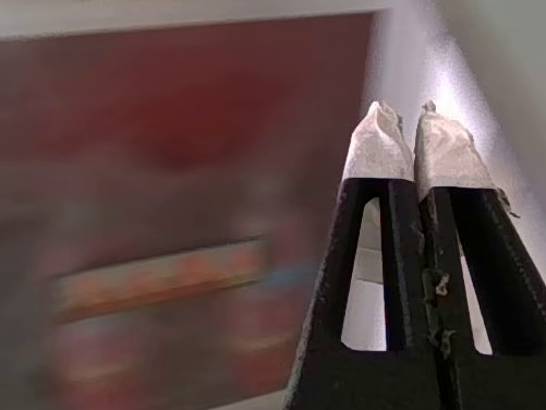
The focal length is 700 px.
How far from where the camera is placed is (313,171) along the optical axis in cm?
90.0

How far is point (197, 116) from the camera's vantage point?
796 mm

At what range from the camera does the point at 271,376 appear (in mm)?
1166

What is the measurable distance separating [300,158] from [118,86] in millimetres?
246

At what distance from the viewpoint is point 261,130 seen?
83.4 centimetres

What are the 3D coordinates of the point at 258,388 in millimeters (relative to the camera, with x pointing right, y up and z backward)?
(-19, -300, -1180)

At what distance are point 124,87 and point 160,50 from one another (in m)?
0.057

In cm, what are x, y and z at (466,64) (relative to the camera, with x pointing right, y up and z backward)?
(15.5, 11.2, -54.1)

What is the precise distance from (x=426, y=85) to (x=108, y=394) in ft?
2.106

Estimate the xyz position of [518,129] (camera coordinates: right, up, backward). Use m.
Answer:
(0.183, 0.056, -0.503)

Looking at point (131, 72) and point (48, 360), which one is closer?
point (131, 72)

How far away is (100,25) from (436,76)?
38.8 cm

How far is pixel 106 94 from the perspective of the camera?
74.8 centimetres

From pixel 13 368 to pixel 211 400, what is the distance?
325 millimetres

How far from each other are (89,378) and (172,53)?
525 millimetres

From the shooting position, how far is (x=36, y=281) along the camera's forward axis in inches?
35.05

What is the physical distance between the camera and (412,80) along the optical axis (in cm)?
83.9

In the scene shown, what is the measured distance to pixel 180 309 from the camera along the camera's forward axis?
3.278 feet

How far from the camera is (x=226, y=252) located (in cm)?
95.3

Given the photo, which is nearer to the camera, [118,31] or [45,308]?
[118,31]

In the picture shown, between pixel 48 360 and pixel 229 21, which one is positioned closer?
pixel 229 21
